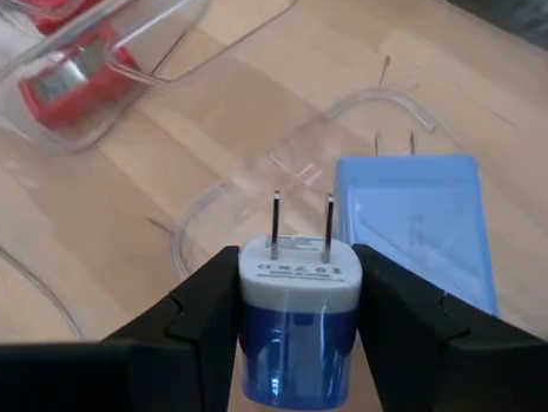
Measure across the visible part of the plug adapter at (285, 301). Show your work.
True size ≈ 2.7 cm
Endpoints: (243, 301), (358, 301)
Size in the image = 358 - 243 = 115 px
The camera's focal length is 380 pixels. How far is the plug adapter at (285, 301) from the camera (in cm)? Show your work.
Distance from the camera = focal length · true size / size in the image = 380 · 2.7 / 115 = 8.9 cm
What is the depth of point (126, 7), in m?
0.248
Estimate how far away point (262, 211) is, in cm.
19.3
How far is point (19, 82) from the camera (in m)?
0.223
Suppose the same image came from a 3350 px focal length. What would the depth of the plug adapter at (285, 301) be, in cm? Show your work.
Distance from the camera = focal length · true size / size in the image = 3350 · 2.7 / 115 = 78.7 cm
